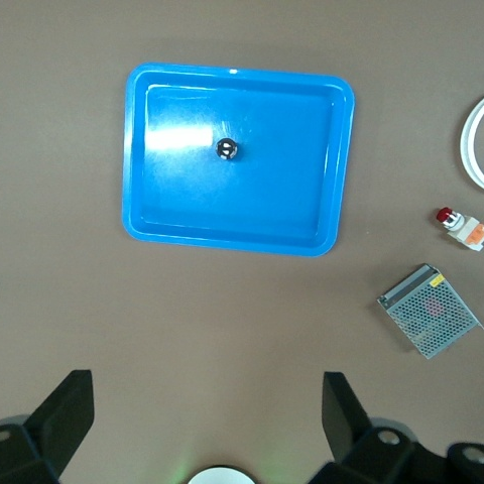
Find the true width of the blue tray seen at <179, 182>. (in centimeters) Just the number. 33.5
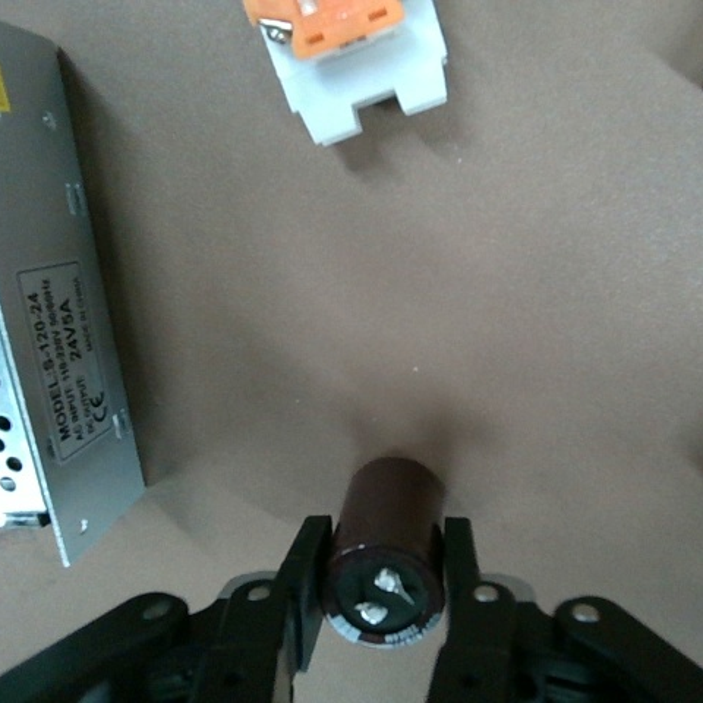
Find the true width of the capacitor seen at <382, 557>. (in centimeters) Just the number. 2.6
